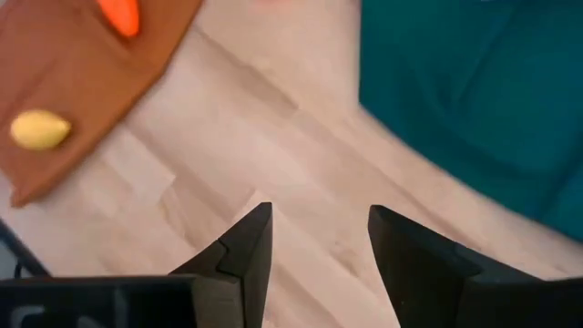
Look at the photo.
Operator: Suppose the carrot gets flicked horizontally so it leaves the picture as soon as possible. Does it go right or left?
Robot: left
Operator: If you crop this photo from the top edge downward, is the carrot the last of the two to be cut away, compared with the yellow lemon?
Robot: no
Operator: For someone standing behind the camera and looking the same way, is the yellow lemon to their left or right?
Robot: left
